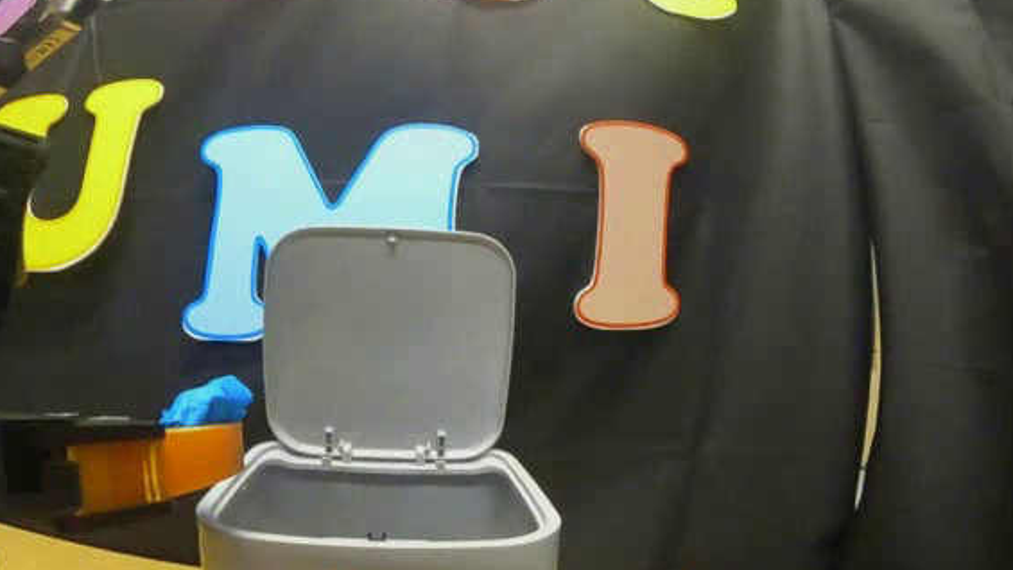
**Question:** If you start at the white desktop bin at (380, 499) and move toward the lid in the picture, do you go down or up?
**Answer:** Up

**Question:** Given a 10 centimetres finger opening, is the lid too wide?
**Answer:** Yes

